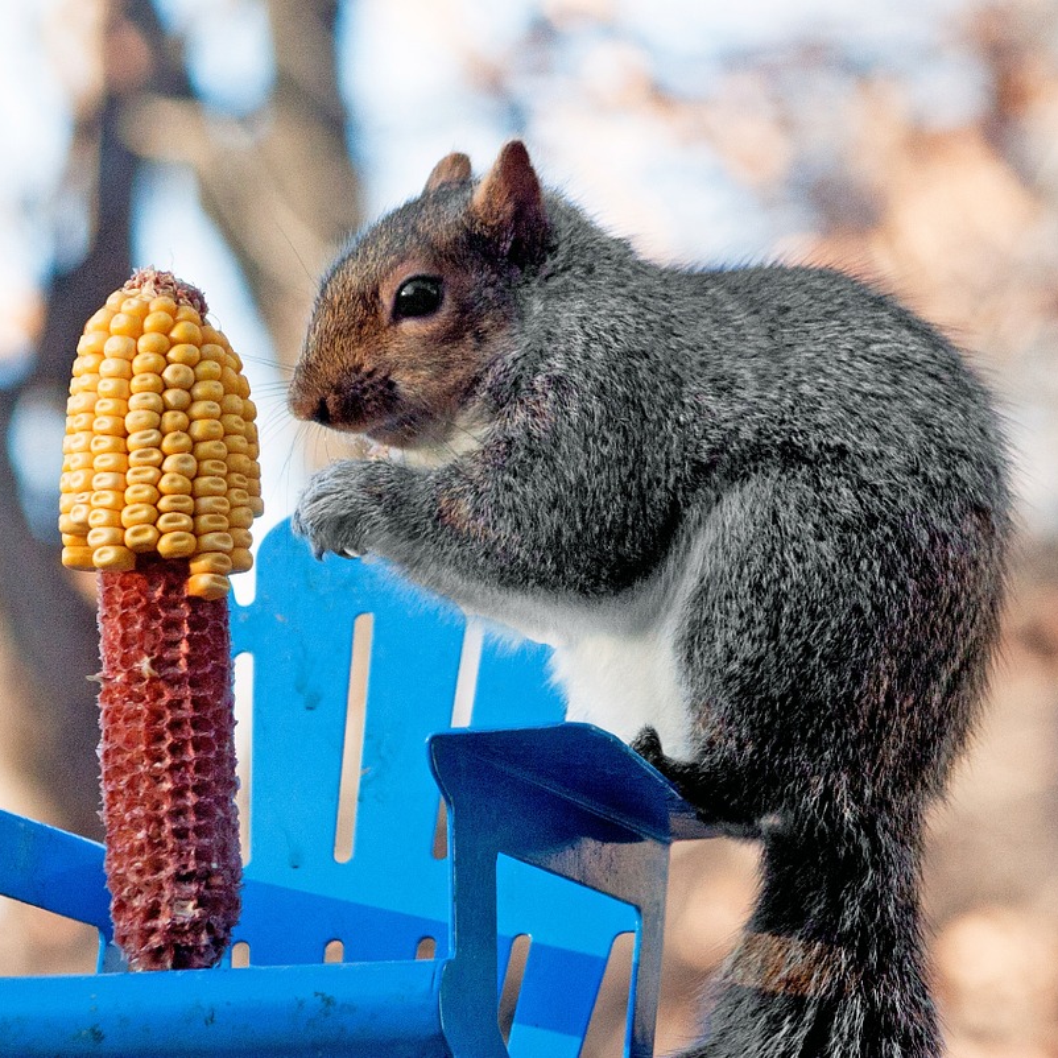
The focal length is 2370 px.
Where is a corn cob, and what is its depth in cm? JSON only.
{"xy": [162, 604], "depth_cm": 54.8}
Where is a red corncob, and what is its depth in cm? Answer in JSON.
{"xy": [168, 768], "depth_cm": 54.3}
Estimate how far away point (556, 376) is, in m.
0.620
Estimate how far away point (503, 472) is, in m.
0.612
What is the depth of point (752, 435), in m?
0.609
